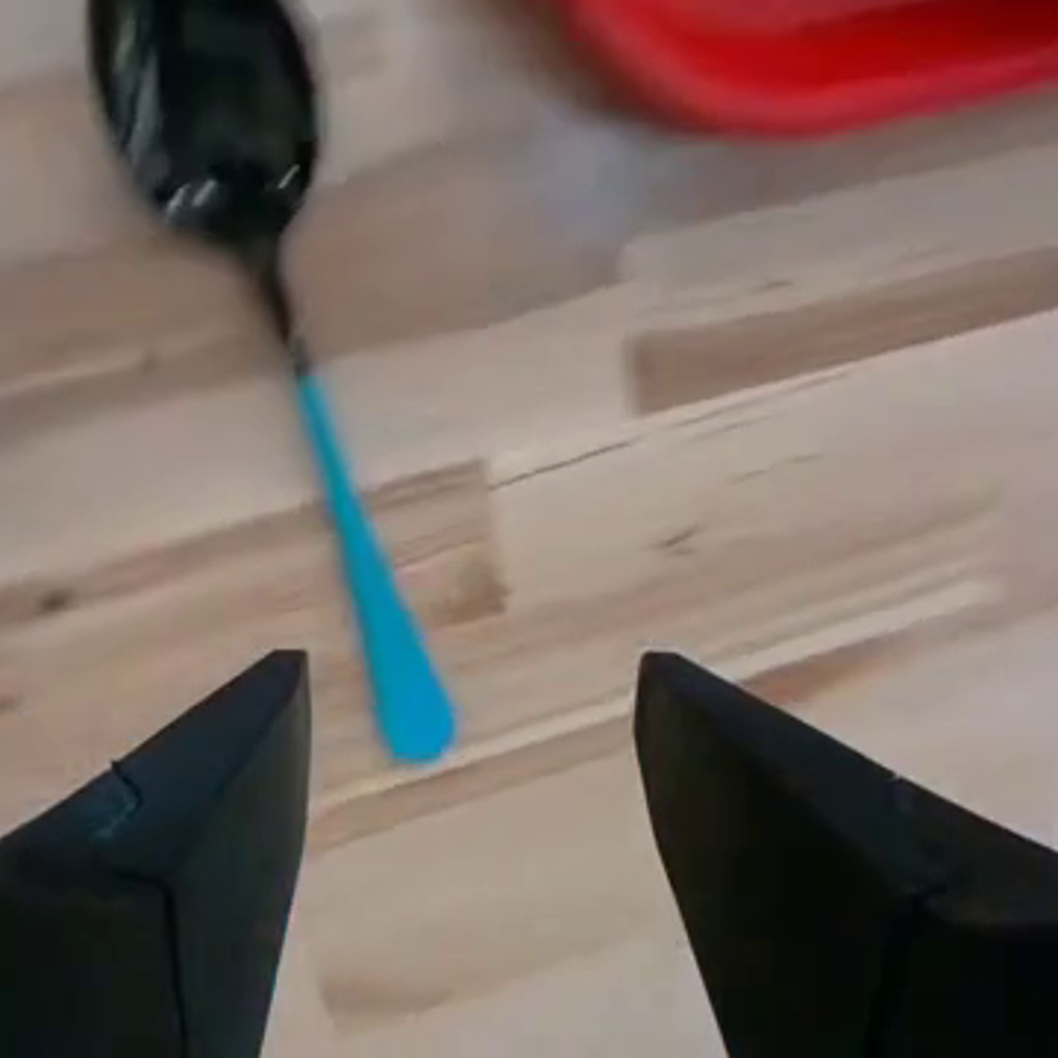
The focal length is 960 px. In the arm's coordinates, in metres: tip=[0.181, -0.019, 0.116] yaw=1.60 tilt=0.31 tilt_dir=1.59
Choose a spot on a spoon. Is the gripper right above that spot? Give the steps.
Spoon: pixel (201, 69)
Going straight down, the gripper lands at: (276, 439)
Offset right in the picture ≈ -0.013 m
Offset up in the picture ≈ 0.078 m
Picture right, in the arm's axes = (cos(yaw), sin(yaw)) = (cos(1.60), sin(1.60)) = (-0.029, 1.000)
Picture up, in the arm's axes = (-sin(yaw), cos(yaw)) = (-1.000, -0.029)
Move = offset right * picture right + offset up * picture up = -0.013 * (-0.029, 1.000) + 0.078 * (-1.000, -0.029) = (-0.078, -0.015) m
Goal = tip + move = (0.181, -0.019) + (-0.078, -0.015) = (0.103, -0.034) m
Length of the move = sqrt((-0.078)^2 + (-0.015)^2) = 0.079 m
Lined up (within 0.02 m)? 0.079 >= 0.02, so no
